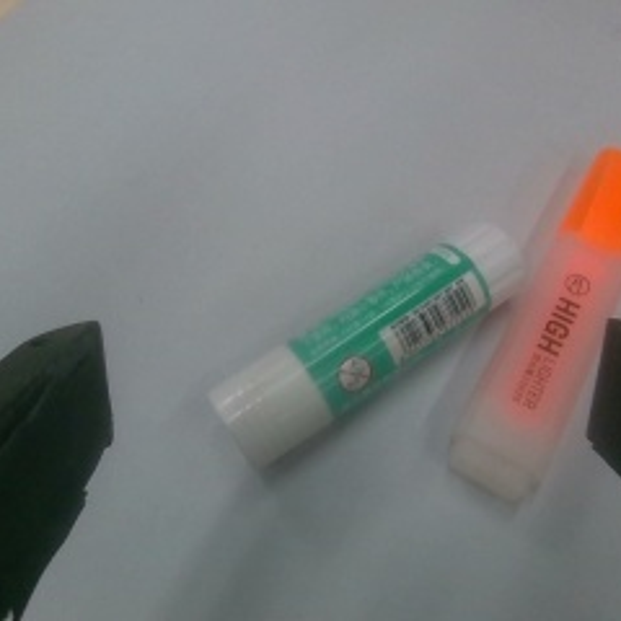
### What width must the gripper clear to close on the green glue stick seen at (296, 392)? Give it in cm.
2.2cm

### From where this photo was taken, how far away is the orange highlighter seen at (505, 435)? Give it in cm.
14.7cm

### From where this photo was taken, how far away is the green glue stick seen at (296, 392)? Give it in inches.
5.7in

